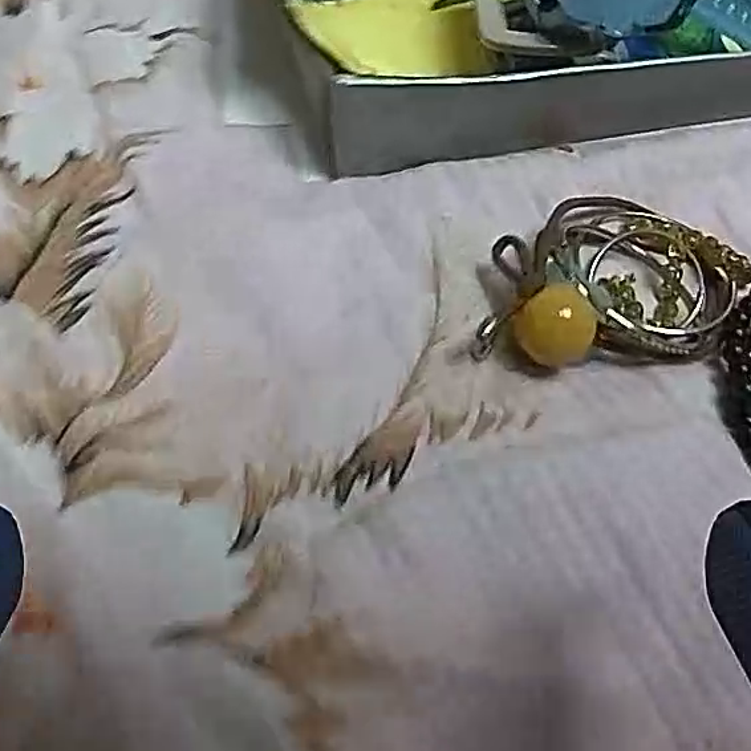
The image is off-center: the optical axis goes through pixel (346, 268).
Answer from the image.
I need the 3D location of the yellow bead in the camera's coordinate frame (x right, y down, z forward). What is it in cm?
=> (4.3, 1.2, 17.3)
